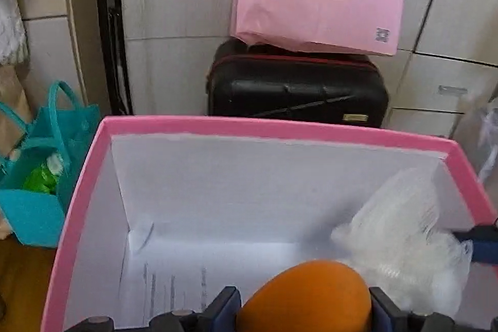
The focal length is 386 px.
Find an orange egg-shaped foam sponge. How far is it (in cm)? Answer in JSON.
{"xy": [305, 319], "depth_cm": 12.2}
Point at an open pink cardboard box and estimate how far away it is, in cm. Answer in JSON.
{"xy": [71, 218], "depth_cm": 13.9}
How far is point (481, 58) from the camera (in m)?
0.955
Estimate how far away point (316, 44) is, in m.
0.681
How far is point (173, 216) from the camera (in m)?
0.243
